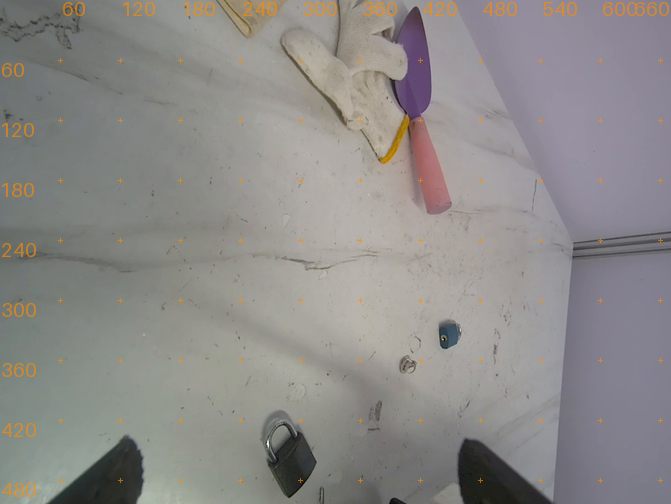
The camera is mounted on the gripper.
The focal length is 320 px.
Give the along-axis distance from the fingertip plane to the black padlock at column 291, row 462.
9.1 cm.
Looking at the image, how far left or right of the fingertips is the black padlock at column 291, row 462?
Left 0.8 cm.
